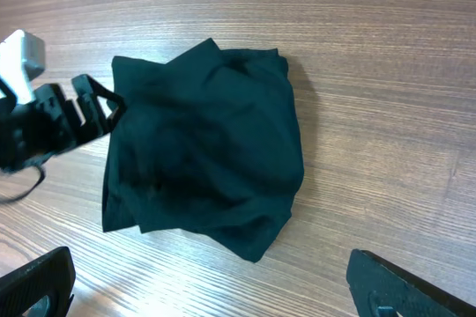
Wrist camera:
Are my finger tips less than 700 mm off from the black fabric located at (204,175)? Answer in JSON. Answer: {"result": true}
